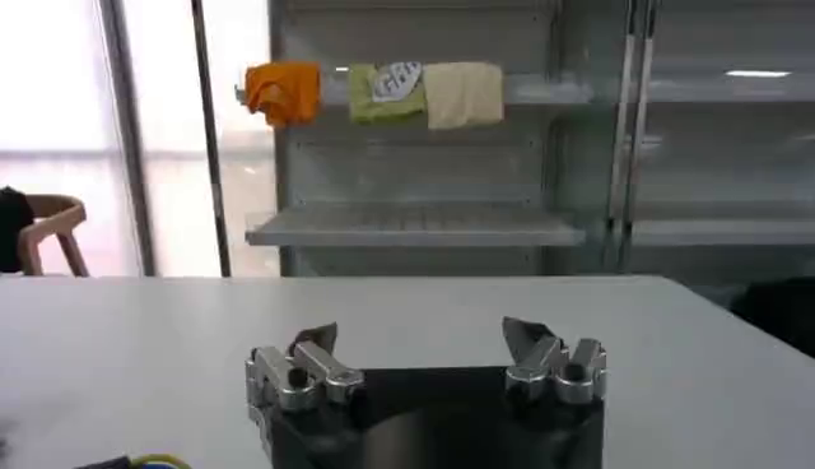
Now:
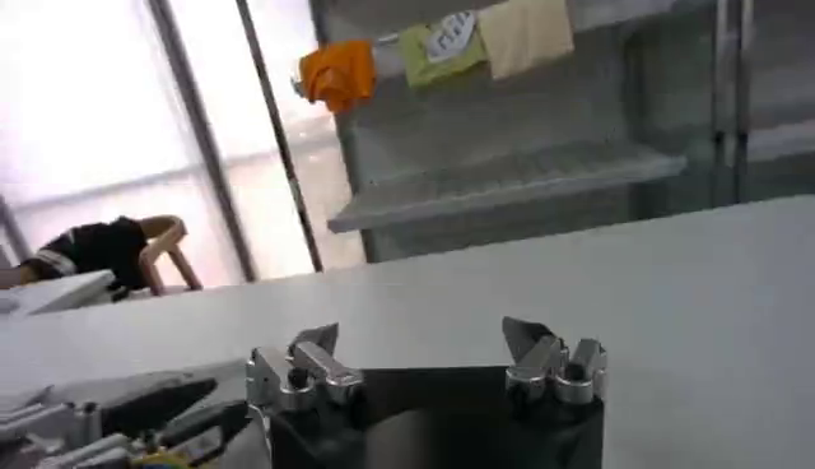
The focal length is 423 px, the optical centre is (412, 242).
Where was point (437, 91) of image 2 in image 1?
[378, 128]
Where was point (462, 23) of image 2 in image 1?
[409, 72]
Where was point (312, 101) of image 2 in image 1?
[252, 111]
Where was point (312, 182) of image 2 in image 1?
[238, 192]
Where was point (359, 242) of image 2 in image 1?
[276, 259]
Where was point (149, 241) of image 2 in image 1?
[36, 220]
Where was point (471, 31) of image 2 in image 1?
[416, 81]
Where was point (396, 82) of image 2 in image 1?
[339, 111]
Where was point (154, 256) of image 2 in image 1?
[39, 238]
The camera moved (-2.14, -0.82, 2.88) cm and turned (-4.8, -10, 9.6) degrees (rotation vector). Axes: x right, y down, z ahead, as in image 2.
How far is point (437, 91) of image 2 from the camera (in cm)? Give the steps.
In image 1: (378, 128)
Lens distortion: small
Without the rotation = (378, 128) rotated by (4.8, 10, -9.6) degrees = (430, 91)
Parallax in x = 430 - 437 = -7 px, too small to triangulate
Depth: about 134.5 cm
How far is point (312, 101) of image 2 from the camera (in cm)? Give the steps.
In image 1: (252, 111)
Lens distortion: small
Without the rotation = (252, 111) rotated by (4.8, 10, -9.6) degrees = (307, 101)
Parallax in x = 307 - 312 = -5 px, too small to triangulate
Depth: about 105.2 cm
